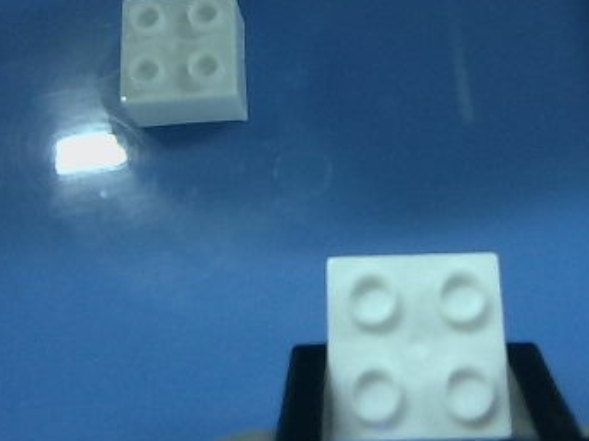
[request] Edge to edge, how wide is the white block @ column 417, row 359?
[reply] ~0.031 meters
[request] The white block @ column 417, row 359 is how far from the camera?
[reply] ~0.140 meters
